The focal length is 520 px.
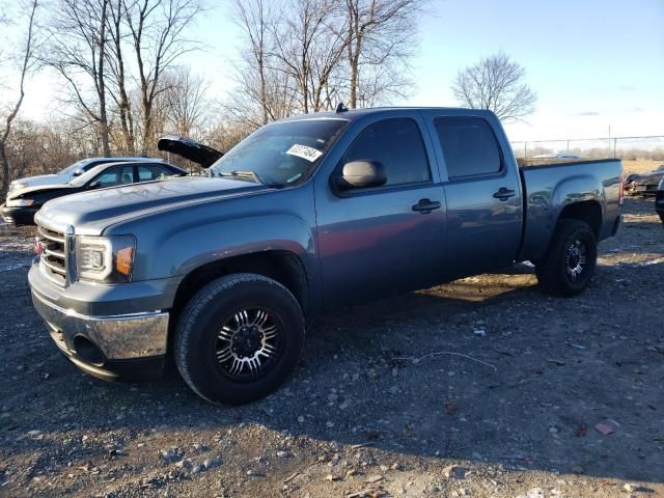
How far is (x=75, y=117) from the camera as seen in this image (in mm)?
27000

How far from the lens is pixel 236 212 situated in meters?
3.28

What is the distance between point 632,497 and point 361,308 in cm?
309

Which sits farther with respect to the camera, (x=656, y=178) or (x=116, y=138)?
(x=116, y=138)

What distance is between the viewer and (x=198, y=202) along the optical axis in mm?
3248

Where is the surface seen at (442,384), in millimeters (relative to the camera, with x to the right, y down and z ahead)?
(768, 941, 3639)

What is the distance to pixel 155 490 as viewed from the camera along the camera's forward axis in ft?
8.52

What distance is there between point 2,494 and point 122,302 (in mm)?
1072

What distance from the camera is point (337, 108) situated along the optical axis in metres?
4.41

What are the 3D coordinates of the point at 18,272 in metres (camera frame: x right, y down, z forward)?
(-4.38, 0.33, 7.30)

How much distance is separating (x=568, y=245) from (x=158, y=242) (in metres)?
4.15

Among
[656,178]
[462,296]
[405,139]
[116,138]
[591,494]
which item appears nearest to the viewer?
[591,494]

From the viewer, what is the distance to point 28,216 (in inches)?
413

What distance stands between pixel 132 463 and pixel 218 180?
6.67 feet

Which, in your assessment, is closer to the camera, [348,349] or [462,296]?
[348,349]

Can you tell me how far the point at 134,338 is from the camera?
2.97 meters

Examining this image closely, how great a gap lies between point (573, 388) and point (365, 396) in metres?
1.41

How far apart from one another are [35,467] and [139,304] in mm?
995

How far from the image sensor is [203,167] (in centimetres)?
546

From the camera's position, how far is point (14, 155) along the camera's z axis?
21984 millimetres

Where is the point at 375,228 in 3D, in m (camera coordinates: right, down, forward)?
(0.32, -0.15, 3.83)

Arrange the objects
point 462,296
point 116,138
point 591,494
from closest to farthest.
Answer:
point 591,494 → point 462,296 → point 116,138
